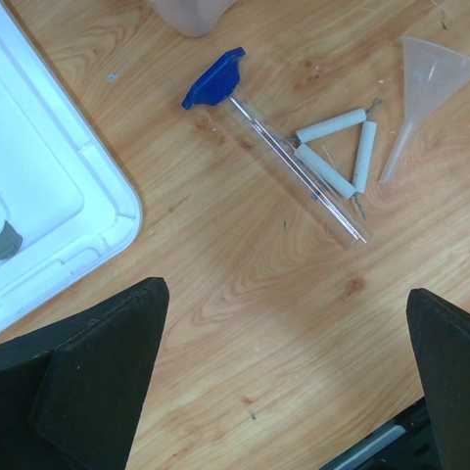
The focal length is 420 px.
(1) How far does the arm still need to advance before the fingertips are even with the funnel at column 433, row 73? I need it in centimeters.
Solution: 23.1 centimeters.
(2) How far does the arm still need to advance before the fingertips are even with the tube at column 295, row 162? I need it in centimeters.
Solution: 17.4 centimeters.
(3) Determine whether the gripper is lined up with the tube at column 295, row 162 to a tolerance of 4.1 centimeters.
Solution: No.
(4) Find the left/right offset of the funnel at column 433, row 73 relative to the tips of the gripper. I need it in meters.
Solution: Right 0.111 meters.
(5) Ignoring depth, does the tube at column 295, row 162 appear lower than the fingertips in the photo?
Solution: No.
